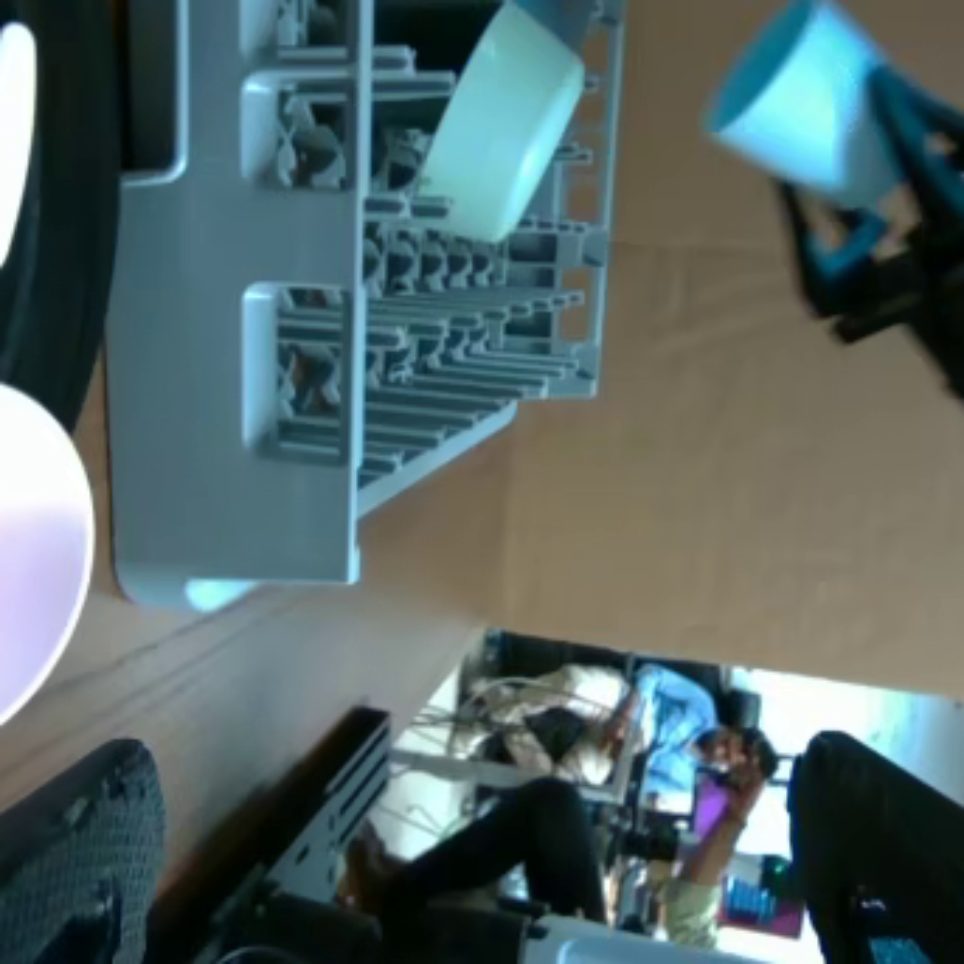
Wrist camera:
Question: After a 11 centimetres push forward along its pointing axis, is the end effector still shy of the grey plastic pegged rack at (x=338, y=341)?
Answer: yes

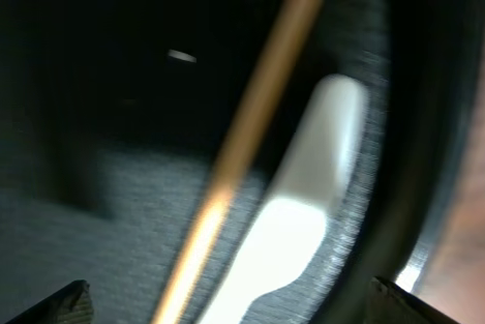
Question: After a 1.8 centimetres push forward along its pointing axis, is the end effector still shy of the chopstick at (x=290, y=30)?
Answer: yes

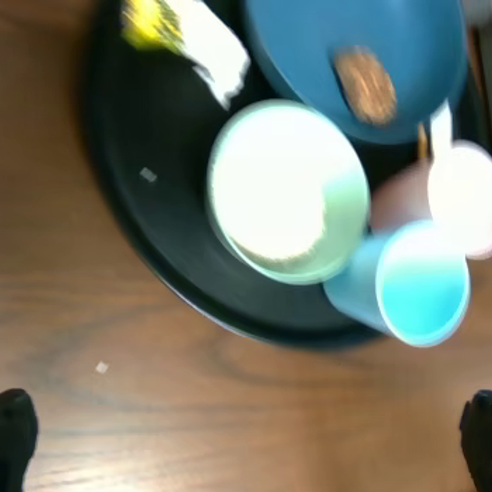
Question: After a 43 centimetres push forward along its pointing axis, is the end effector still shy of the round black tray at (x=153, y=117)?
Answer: no

